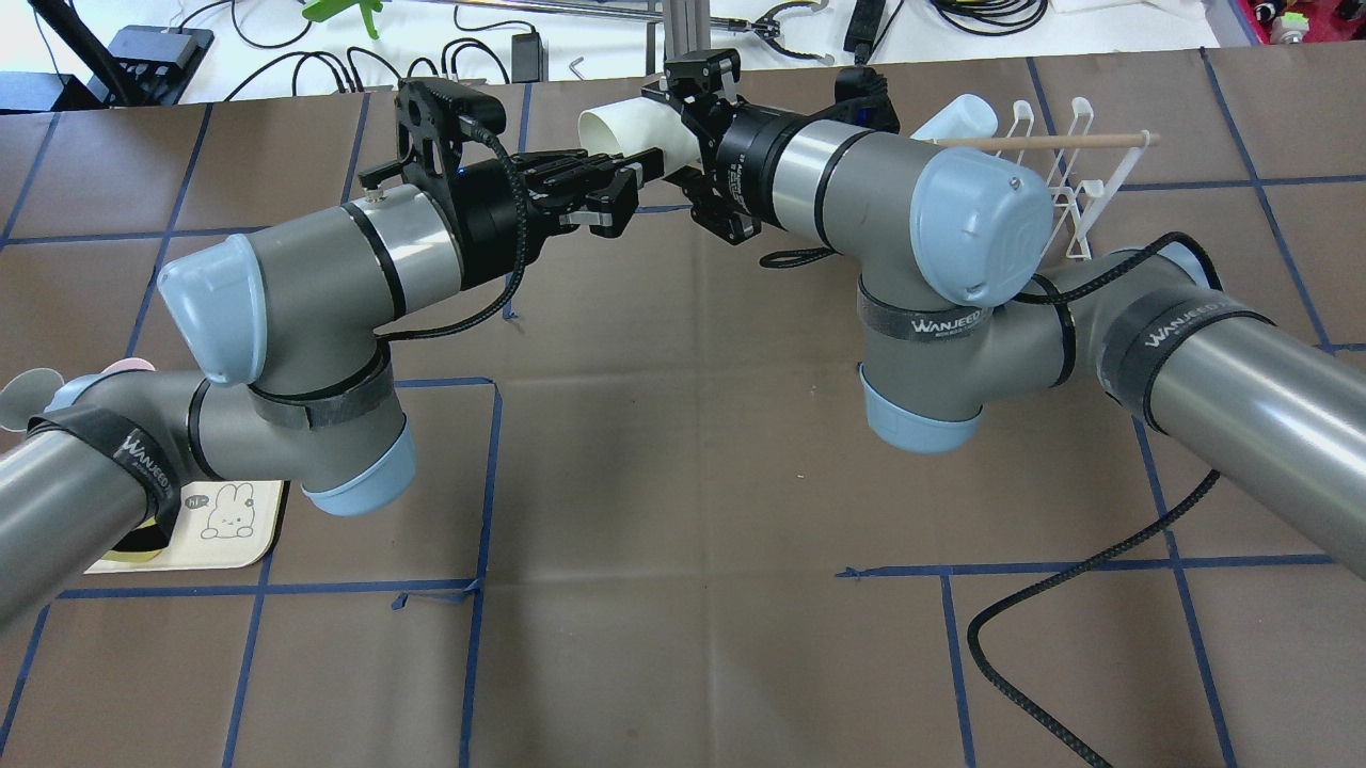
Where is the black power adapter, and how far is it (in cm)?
(529, 52), 121.7 cm
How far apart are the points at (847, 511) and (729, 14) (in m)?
0.872
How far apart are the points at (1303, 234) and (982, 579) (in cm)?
61.2
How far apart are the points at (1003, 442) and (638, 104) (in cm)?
54.3
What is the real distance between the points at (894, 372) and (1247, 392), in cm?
17.3
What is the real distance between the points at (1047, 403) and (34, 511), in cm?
87.3
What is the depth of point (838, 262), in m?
0.939
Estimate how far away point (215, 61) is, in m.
1.258
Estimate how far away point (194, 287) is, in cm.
38.5
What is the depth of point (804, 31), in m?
1.219
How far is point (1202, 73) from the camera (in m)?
1.033
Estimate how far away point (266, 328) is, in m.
0.399
